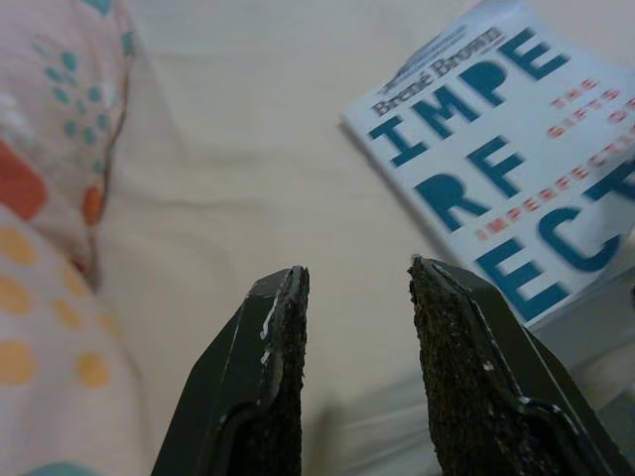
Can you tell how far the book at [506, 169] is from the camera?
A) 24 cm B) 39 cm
A) 24 cm
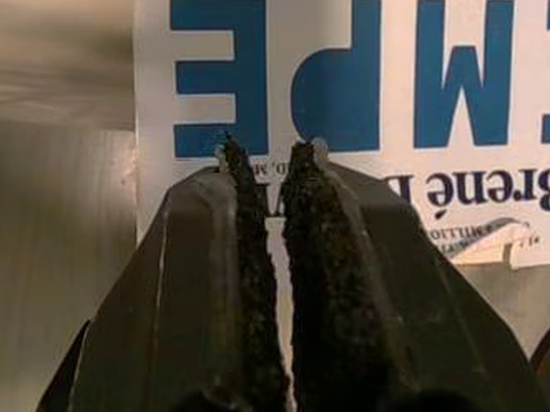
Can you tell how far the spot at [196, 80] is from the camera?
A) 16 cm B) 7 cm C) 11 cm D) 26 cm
A) 16 cm
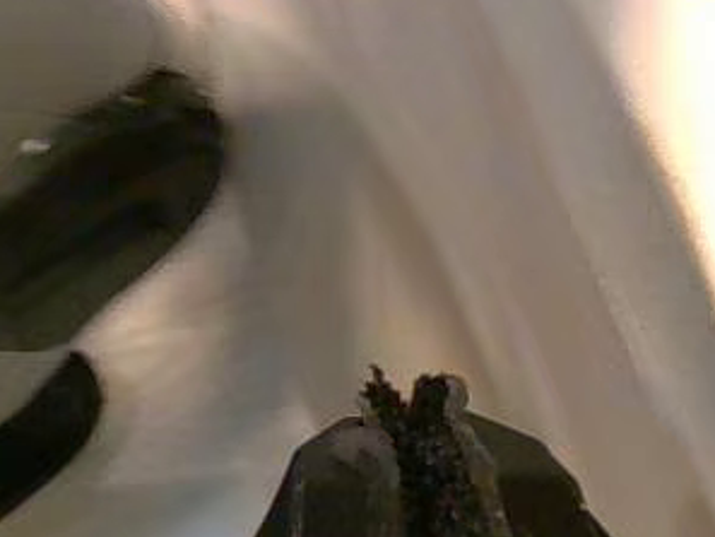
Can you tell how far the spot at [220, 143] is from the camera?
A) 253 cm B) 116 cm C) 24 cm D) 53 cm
C) 24 cm
